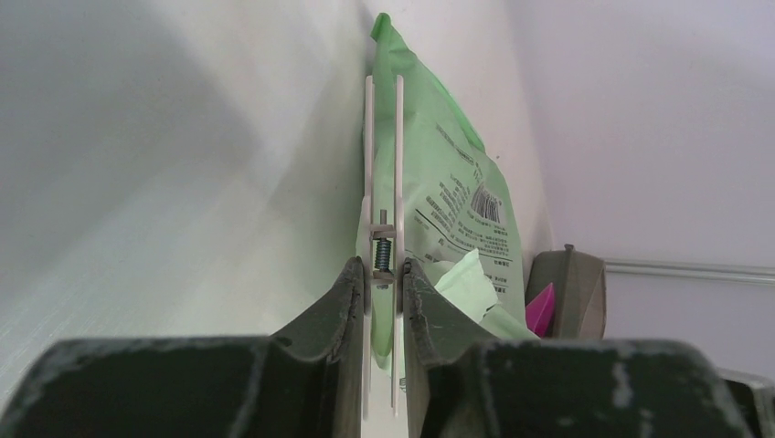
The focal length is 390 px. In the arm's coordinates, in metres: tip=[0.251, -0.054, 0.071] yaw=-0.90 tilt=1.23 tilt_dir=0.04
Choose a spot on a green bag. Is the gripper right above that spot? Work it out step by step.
Green bag: at (459, 213)
Spot straight below the gripper: (263, 257)
Error right in the image ≈ 0.129 m
Error up in the image ≈ 0.020 m
Image right, in the arm's axes = (cos(yaw), sin(yaw)) = (cos(-0.90), sin(-0.90)) = (0.622, -0.783)
Image up, in the arm's axes = (-sin(yaw), cos(yaw)) = (0.783, 0.622)
Move = error right × image right + error up × image up = 0.129 × (0.622, -0.783) + 0.020 × (0.783, 0.622) = (0.096, -0.089) m
Goal = tip + move = (0.251, -0.054) + (0.096, -0.089) = (0.347, -0.143) m
Distance to move = √(0.096² + (-0.089)²) = 0.131 m
Lined up (within 0.02 m)? 0.131 ≥ 0.02, so no
